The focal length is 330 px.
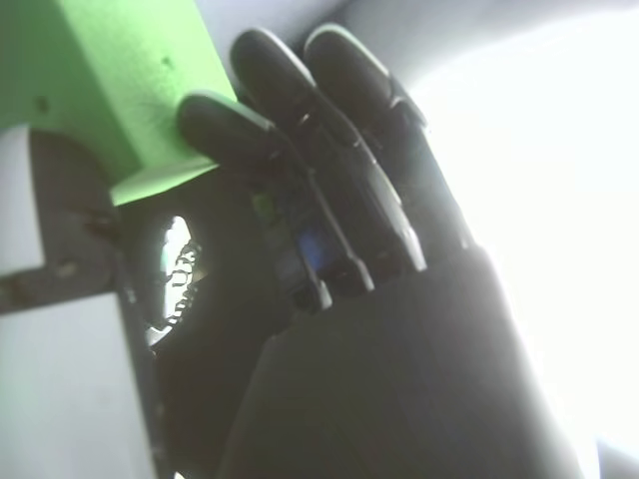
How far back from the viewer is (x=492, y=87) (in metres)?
0.34

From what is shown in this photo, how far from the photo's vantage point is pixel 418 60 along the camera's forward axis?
0.37 meters

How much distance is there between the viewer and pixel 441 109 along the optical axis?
0.39m

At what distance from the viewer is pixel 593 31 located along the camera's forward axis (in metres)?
0.28

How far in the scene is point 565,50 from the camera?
294 millimetres

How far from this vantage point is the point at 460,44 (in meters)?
0.34

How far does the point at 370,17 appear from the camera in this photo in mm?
371

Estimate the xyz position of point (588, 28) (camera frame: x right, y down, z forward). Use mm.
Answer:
(214, -196, 277)

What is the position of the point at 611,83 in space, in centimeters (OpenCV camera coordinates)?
(24.1, -15.4, 28.7)

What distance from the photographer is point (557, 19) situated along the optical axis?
0.936ft

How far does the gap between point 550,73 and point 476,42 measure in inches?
3.05

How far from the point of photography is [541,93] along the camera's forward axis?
1.054 ft

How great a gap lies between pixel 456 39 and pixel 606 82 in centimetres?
14.5

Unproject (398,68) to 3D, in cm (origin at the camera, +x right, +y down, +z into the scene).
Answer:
(6.7, -22.0, 38.8)
